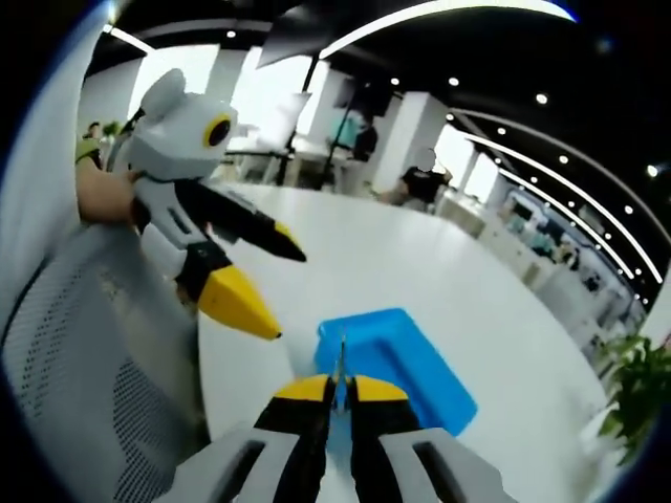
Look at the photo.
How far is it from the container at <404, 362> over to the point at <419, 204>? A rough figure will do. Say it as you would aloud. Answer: Two hundred twenty-eight centimetres.
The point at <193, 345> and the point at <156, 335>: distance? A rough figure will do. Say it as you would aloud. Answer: Five centimetres.
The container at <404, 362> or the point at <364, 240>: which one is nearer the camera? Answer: The container at <404, 362>.
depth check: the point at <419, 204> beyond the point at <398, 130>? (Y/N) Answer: N.
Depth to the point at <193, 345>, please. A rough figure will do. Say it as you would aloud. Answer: Twenty centimetres.
